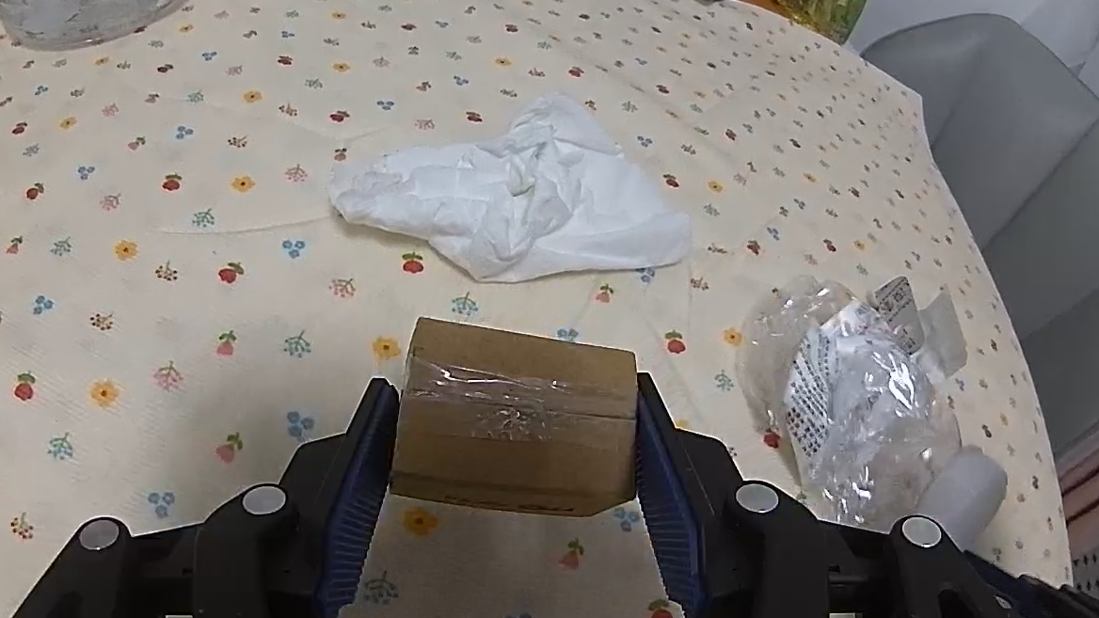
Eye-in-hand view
Q1. Would the crumpled white tissue be too wide for fingers opened to 9 cm?
A1. no

Q2. Compared to the small taped cardboard box at 513,434, which way vertically is the crumpled white tissue in the image, down or up?
A2. up

Q3. Hey, can you tell me whether the crumpled white tissue is closer to the camera or farther from it than the small taped cardboard box at 513,434?
A3. farther

